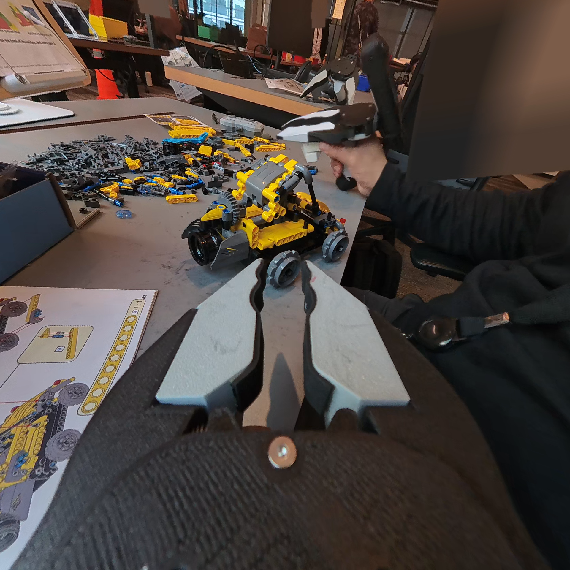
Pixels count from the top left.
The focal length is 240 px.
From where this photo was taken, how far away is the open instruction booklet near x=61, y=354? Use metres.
About 0.156 m

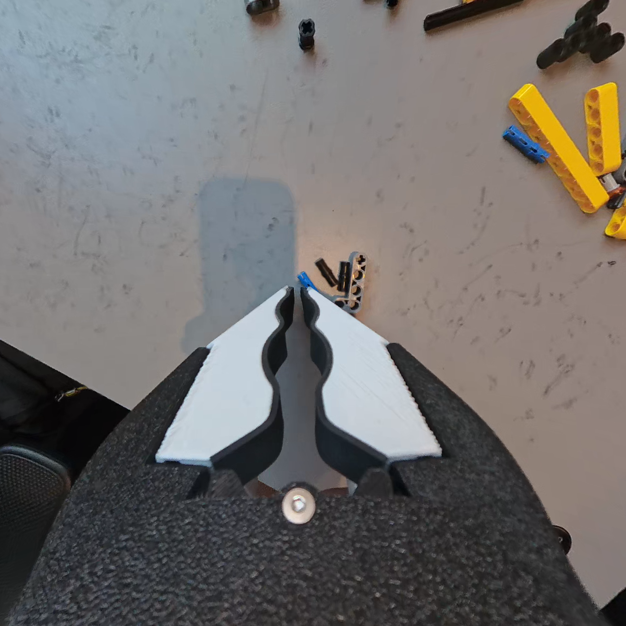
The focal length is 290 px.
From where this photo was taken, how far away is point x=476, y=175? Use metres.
About 0.154 m

